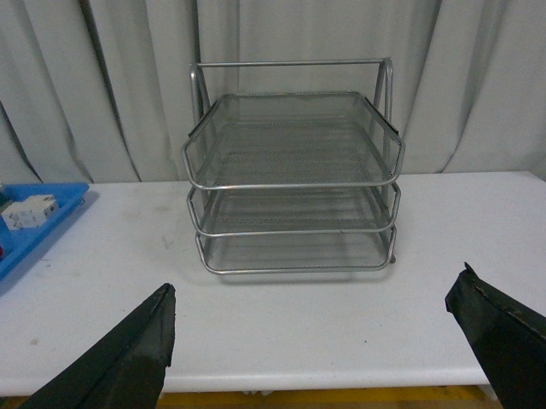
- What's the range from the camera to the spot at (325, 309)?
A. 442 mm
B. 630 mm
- A. 442 mm
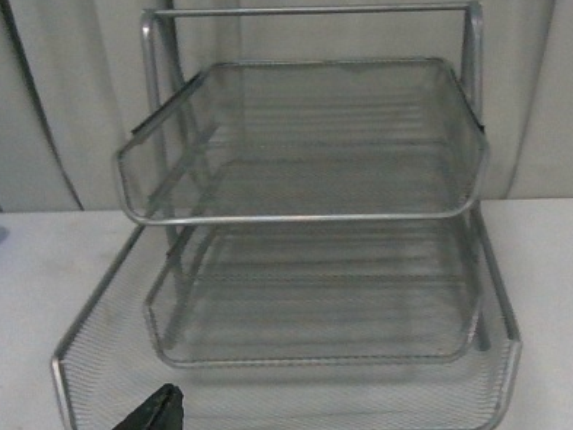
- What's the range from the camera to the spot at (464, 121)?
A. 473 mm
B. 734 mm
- A. 473 mm
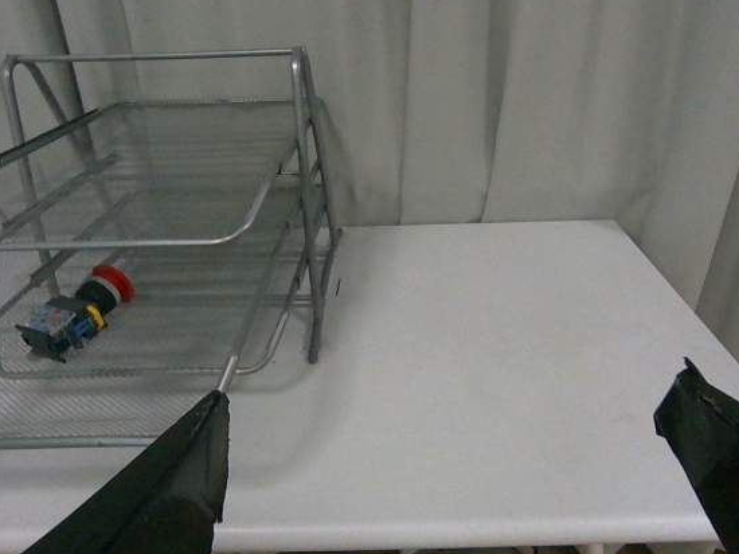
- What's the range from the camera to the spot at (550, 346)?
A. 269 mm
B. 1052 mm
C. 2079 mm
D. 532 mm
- D. 532 mm
